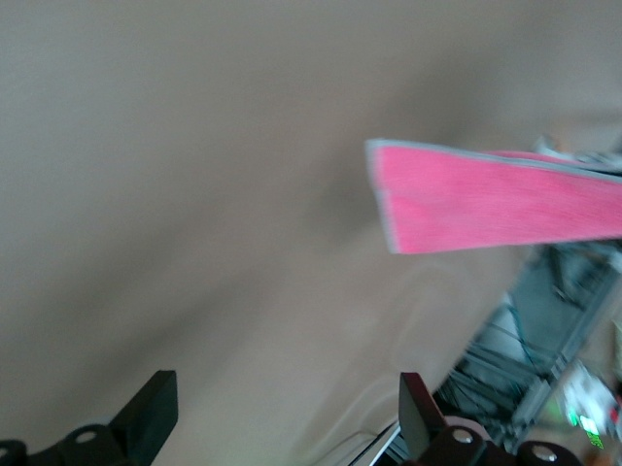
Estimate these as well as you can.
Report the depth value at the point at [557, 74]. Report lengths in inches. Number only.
35.5

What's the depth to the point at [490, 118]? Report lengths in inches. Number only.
30.8

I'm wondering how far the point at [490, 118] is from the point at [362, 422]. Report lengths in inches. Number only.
26.4

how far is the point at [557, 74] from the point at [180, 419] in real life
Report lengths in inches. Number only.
42.2

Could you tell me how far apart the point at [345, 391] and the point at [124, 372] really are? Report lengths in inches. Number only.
15.5

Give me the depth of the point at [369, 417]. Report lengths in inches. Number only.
29.2

